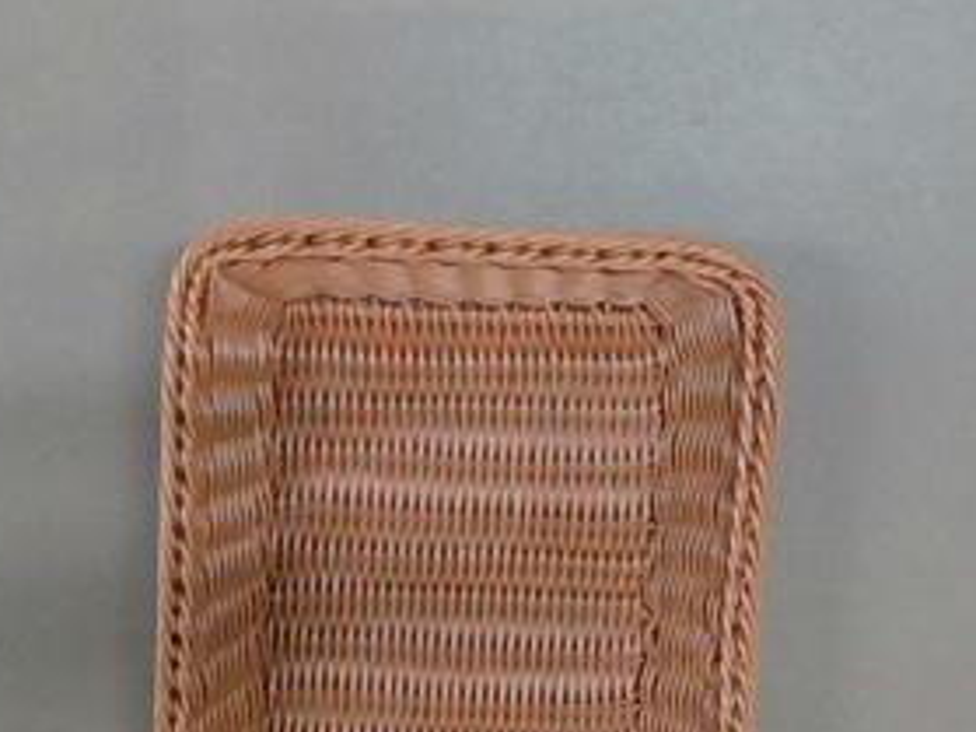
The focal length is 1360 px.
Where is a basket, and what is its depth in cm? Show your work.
Pixel: (474, 457)
Endpoints: (162, 625), (753, 639)
Apparent size = √((753 - 162)² + (639 - 625)²) = 591 px
Real size ≈ 23.8 cm
Distance from the camera = focal length × real size / apparent size = 1360 × 23.8 / 591 = 54.8 cm
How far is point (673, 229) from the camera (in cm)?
58.4
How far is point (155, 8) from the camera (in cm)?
56.7
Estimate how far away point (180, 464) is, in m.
0.53
